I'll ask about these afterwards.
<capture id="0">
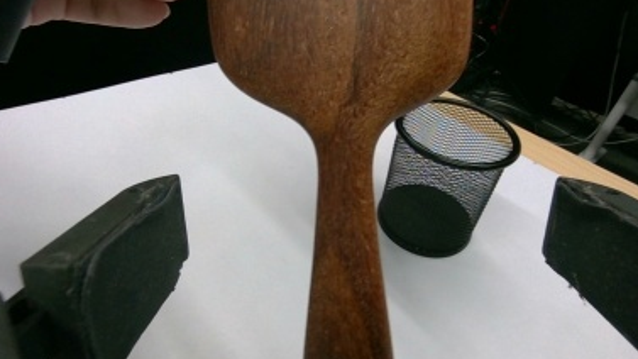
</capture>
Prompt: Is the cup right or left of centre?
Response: right

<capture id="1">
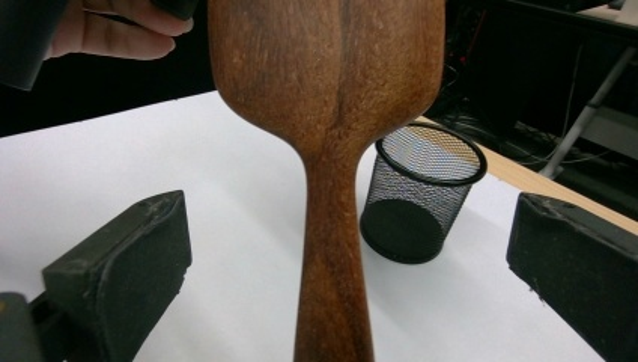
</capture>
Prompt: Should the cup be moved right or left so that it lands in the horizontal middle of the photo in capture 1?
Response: left

